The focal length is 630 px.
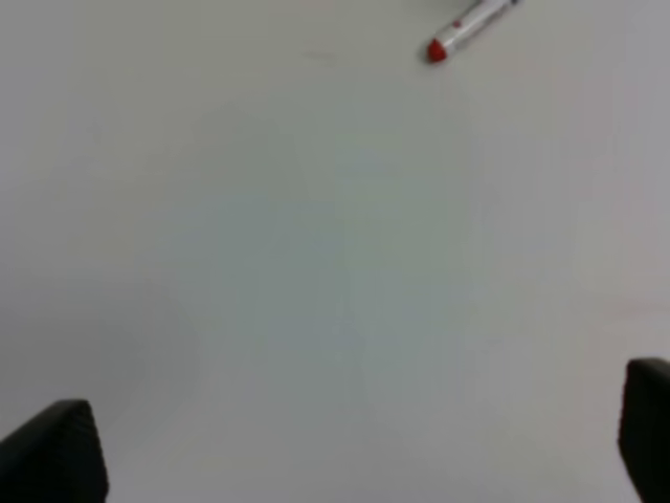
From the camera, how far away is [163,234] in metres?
0.408

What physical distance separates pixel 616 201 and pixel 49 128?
0.371 m

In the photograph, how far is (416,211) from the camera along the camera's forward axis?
15.28 inches

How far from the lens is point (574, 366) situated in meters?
0.349

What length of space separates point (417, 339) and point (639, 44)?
23.2cm

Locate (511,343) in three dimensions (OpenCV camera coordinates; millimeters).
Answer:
(99, 53, 357)

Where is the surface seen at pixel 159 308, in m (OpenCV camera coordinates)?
(-0.107, 0.038, 0.394)

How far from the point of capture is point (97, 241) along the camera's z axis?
0.413 m

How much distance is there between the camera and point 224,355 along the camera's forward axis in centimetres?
37.9

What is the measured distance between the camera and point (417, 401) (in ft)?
1.166

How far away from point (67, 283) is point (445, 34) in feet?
0.950

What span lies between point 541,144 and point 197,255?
0.732 ft

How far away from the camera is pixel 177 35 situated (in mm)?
452

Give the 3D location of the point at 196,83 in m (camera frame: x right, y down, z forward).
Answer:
(-0.094, -0.112, 0.438)

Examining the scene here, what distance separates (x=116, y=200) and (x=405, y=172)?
189 millimetres

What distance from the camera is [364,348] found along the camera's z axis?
14.49 inches

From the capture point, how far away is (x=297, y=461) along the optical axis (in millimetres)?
355
